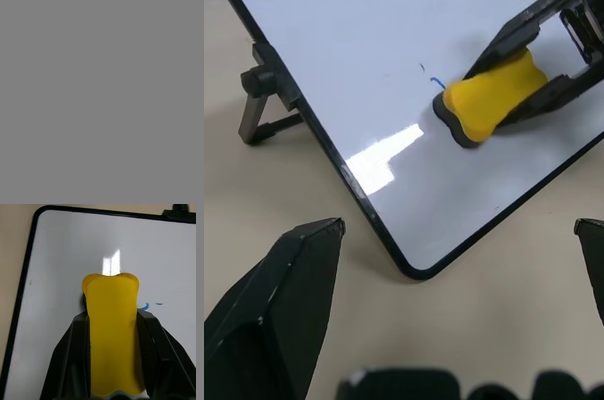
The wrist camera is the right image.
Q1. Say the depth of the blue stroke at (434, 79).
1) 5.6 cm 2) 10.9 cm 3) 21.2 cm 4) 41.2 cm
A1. 3

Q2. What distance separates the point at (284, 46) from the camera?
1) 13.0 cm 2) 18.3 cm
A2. 2

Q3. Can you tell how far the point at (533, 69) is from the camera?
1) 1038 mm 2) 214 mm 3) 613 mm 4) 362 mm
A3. 2

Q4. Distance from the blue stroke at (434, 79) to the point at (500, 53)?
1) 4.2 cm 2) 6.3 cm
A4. 1

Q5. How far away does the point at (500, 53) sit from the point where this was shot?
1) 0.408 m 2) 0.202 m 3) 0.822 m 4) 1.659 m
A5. 2

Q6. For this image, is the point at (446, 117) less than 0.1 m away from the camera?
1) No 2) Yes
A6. 1

